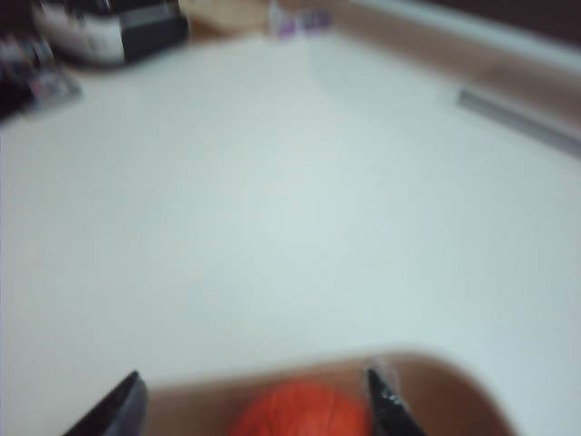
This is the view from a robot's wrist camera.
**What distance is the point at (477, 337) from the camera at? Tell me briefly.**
Measured from the camera, the point at (477, 337) is 0.242 meters away.

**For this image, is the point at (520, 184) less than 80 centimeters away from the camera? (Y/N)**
Y

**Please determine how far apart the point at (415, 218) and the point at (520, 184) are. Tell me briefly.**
The distance of the point at (415, 218) from the point at (520, 184) is about 0.097 meters.

